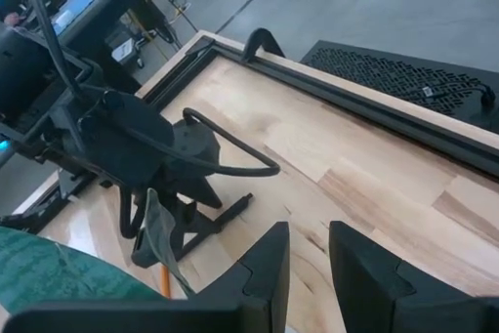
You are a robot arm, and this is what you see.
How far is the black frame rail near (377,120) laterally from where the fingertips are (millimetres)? Right 102 millimetres
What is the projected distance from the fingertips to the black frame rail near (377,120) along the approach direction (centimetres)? 26.9 centimetres
